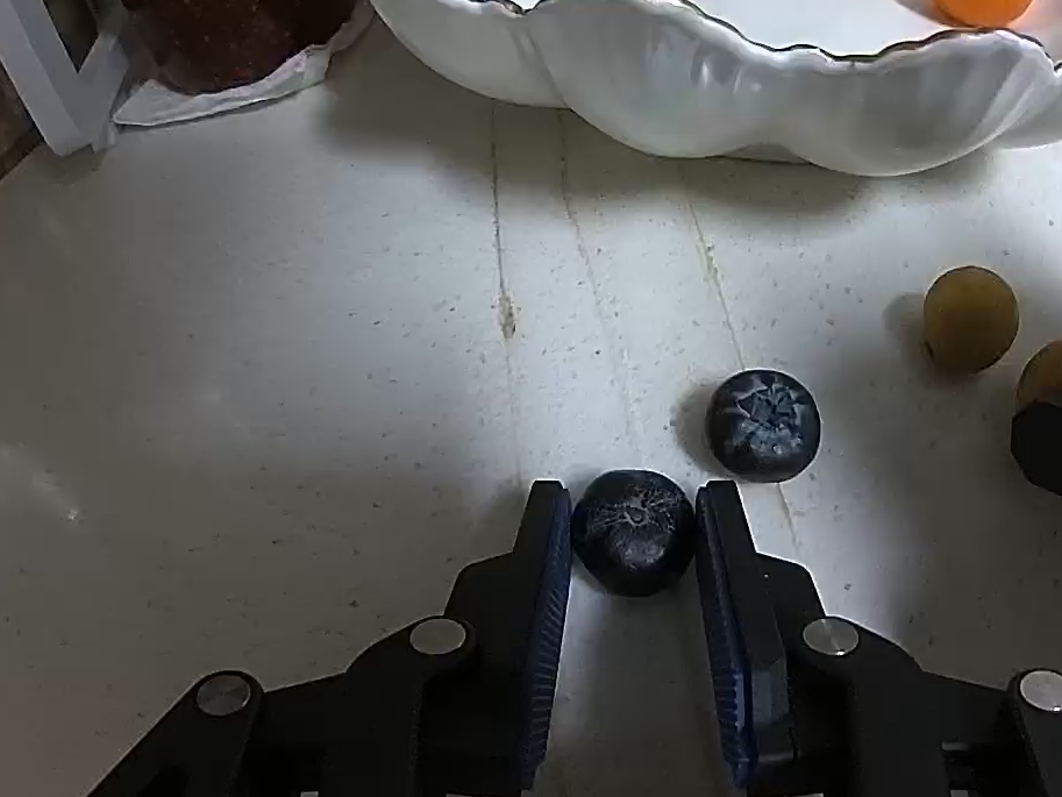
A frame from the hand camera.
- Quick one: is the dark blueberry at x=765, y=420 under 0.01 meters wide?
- no
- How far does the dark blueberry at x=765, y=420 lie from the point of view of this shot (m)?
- about 0.127 meters
